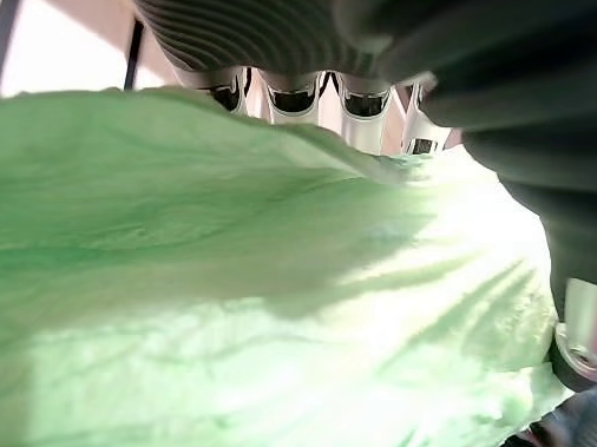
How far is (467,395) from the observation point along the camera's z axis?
10.8 centimetres

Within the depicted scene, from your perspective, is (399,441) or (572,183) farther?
(399,441)

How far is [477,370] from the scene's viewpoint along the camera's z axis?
0.111m

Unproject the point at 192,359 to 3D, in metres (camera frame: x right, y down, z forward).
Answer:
(-0.030, 0.039, 0.105)

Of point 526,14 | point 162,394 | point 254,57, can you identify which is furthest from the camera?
point 162,394

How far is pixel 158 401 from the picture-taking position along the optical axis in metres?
0.101

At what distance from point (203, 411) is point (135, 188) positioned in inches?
2.69

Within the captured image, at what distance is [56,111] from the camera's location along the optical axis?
10.4cm

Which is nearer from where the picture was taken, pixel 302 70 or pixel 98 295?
pixel 302 70

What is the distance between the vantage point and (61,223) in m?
0.116

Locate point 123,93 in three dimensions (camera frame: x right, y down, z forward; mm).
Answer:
(-48, -35, 112)

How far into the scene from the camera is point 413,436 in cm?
9.8

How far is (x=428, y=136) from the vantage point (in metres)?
0.140

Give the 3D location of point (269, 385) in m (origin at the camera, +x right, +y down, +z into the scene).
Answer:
(-0.009, 0.047, 0.105)

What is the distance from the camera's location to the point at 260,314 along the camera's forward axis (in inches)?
4.38

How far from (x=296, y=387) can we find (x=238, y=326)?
25 millimetres

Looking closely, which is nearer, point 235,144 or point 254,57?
point 254,57

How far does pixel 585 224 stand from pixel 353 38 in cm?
5.5

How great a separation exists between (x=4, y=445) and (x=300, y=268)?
86 millimetres

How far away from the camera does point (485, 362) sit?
0.365 ft

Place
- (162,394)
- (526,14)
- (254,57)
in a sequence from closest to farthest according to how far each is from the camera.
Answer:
(526,14) → (254,57) → (162,394)

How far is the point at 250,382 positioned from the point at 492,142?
0.287 ft

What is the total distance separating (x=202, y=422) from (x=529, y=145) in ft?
0.336
